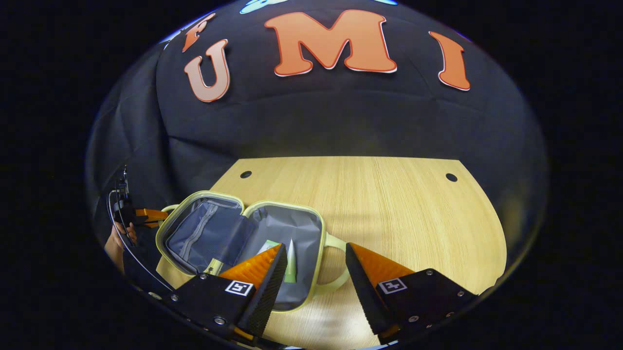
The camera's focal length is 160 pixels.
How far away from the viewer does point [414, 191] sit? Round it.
Roughly 44 centimetres.
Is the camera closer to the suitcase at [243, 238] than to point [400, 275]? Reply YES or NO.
NO.
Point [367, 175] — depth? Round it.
It's roughly 52 centimetres from the lens.
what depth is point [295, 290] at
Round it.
Somewhere near 25 centimetres.
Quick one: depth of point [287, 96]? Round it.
Maybe 43 centimetres.
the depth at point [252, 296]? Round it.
Roughly 7 centimetres from the viewpoint.
